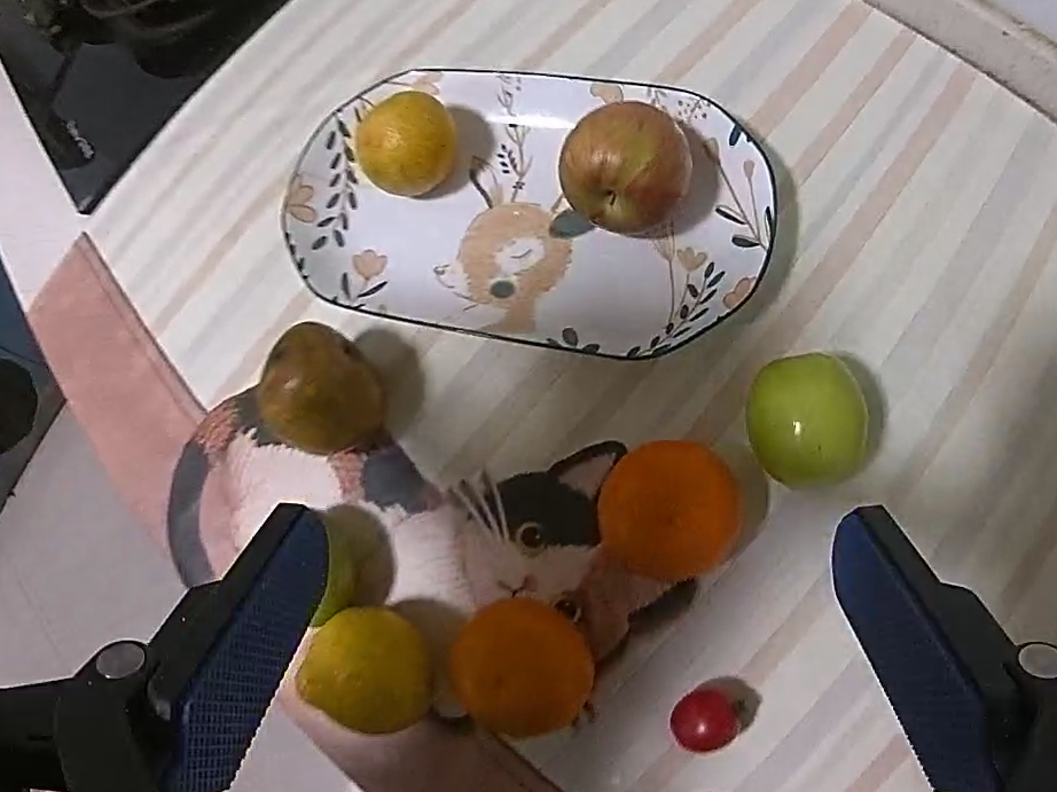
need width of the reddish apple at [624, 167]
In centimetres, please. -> 6.3 centimetres
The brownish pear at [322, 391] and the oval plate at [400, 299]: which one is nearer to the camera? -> The brownish pear
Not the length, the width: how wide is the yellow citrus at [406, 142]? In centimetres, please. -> 5.7 centimetres
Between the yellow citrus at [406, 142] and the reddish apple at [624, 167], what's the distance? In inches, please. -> 4.8 inches
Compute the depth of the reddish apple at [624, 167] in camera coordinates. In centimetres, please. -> 32.5 centimetres
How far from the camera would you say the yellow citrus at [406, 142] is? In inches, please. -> 14.2 inches
